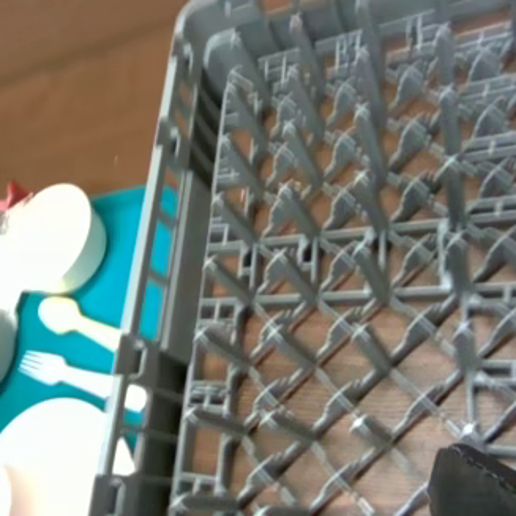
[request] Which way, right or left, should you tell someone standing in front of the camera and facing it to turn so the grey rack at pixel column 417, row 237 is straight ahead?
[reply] left
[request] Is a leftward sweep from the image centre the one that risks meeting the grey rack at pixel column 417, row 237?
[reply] no
